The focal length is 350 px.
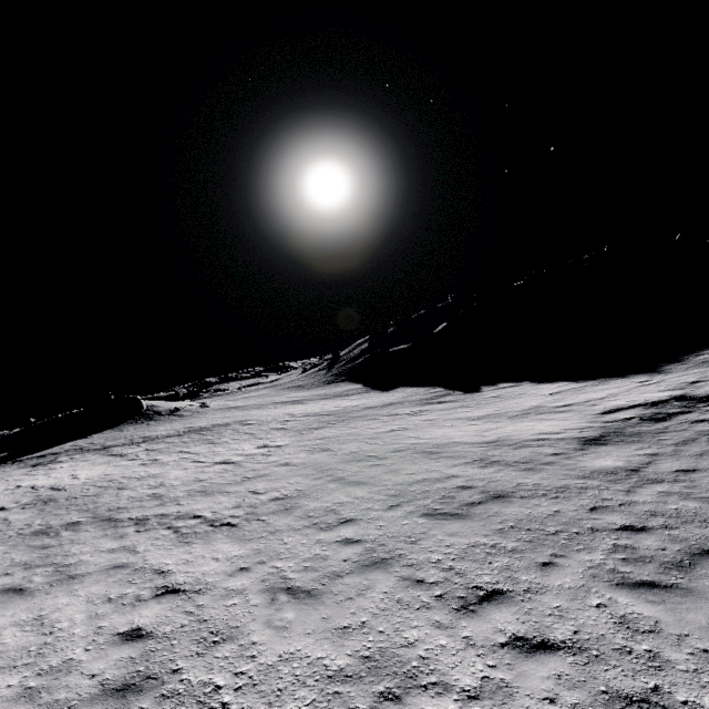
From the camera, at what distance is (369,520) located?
29.7 ft

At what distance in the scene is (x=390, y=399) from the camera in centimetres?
3553

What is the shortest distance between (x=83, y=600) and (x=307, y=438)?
1458cm

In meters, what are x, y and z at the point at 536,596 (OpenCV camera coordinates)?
(2.90, 3.85, 5.64)

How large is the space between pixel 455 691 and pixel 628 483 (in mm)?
7895

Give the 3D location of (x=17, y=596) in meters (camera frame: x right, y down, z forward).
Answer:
(-6.82, 4.90, 7.17)

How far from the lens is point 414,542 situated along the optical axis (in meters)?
7.71

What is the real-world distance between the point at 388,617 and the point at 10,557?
1017 cm

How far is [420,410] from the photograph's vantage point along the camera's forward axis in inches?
1032

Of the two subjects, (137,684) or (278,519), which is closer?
(137,684)

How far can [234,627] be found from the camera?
5.63m

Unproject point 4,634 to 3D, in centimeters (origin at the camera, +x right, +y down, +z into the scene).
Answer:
(-588, 471, 597)

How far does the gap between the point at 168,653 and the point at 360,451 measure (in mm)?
11460

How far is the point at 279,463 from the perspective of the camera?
15836mm

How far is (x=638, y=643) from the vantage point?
4.57m

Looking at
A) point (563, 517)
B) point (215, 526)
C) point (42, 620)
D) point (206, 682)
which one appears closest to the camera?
point (206, 682)

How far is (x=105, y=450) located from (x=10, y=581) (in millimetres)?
21603

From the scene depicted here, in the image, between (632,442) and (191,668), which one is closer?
(191,668)

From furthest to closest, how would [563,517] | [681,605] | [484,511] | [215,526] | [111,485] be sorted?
[111,485] → [215,526] → [484,511] → [563,517] → [681,605]

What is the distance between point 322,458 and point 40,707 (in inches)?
461

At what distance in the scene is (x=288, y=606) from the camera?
6027 millimetres

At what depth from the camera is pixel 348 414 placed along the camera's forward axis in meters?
28.8

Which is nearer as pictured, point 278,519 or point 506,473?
point 278,519
